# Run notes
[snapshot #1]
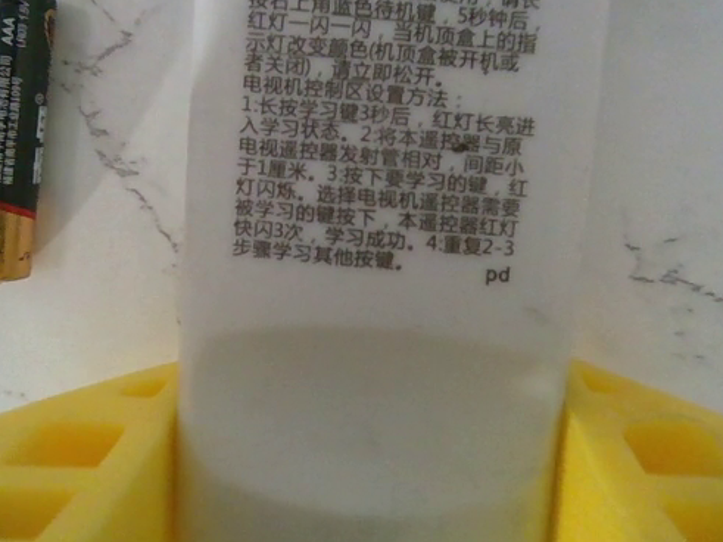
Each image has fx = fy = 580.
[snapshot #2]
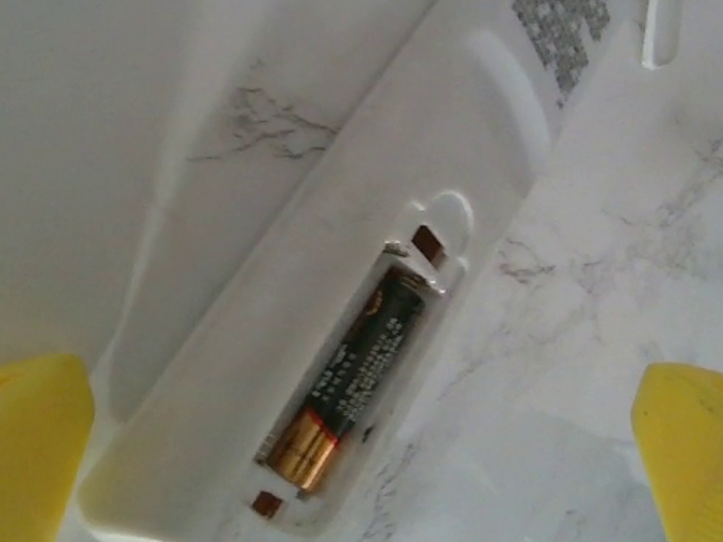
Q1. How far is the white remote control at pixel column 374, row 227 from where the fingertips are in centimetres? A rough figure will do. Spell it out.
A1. Three centimetres.

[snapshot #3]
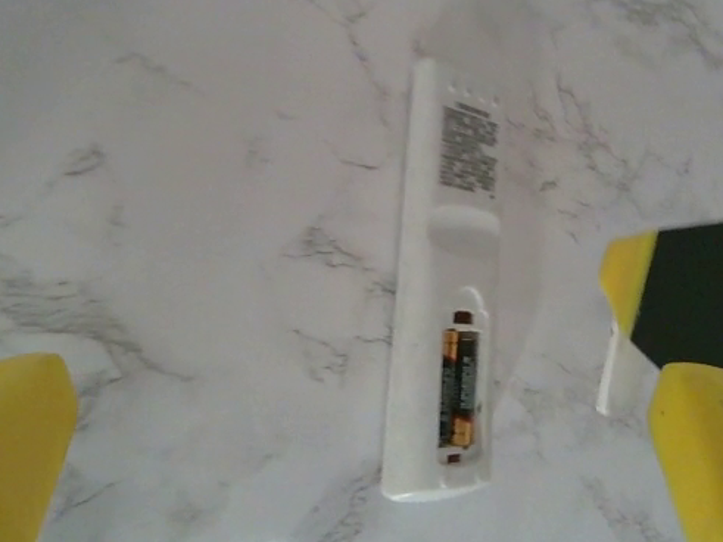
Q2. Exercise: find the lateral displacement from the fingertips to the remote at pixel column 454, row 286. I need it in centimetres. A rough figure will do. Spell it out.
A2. Right four centimetres.

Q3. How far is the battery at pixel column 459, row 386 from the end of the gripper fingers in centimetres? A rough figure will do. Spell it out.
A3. Fifteen centimetres.

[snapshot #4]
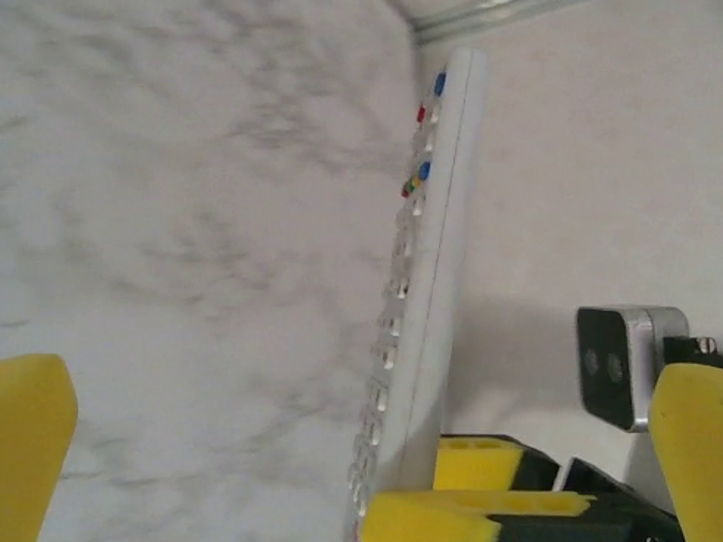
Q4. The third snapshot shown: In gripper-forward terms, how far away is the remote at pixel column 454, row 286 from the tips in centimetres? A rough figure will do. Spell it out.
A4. Twelve centimetres.

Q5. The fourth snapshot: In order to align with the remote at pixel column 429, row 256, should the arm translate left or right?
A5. Right.

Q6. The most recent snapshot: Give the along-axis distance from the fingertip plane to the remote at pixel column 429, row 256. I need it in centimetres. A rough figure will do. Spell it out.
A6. Eight centimetres.

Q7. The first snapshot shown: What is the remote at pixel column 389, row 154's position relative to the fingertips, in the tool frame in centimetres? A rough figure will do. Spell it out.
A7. Right zero centimetres / up five centimetres / back one centimetre.

